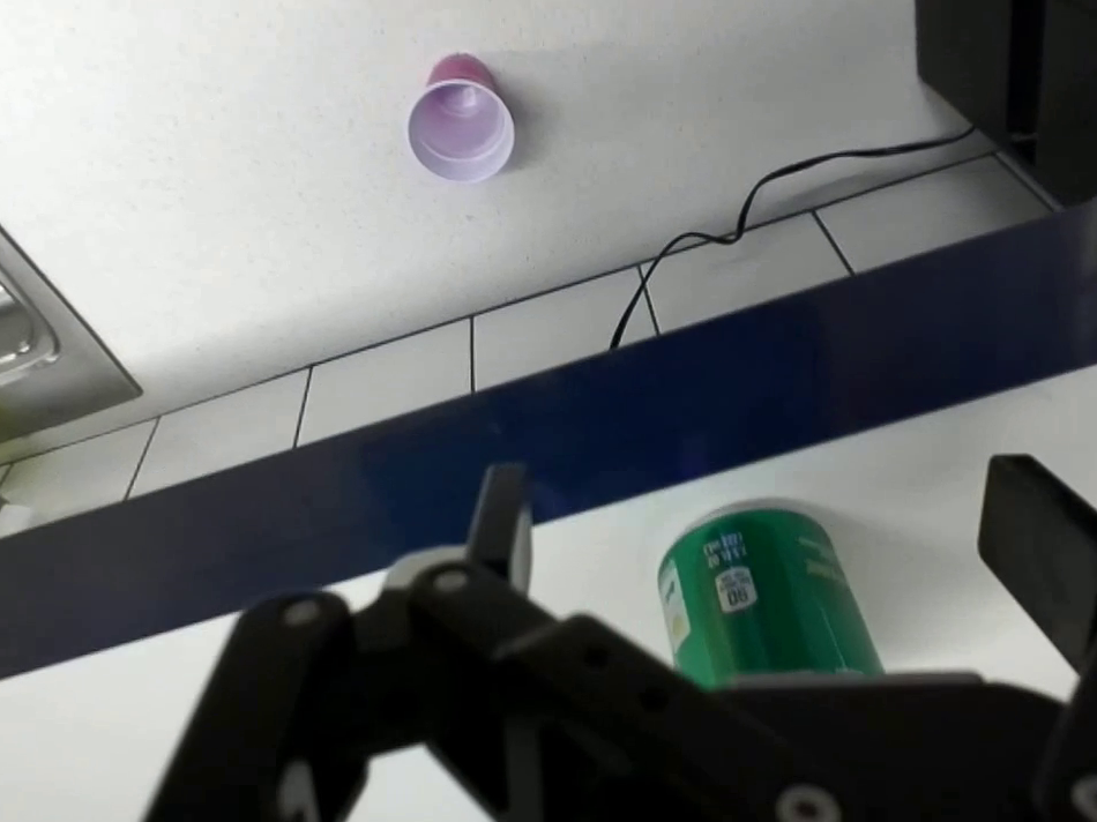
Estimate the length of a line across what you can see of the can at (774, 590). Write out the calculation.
Real size ≈ 5.5 cm
Endpoints: (661, 599), (849, 585)
Size in pixels = √((849 − 661)² + (599 − 585)²) = 189 px
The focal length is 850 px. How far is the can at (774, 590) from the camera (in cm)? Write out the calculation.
Depth = focal length × real size ÷ size in pixels = 850 × 5.5 ÷ 189 = 24.7 cm
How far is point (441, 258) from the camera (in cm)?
94.0
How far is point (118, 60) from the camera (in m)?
0.770
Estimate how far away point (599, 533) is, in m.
0.263
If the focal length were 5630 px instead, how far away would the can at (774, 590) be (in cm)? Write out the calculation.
Depth = focal length × real size ÷ size in pixels = 5630 × 5.5 ÷ 189 = 163.8 cm
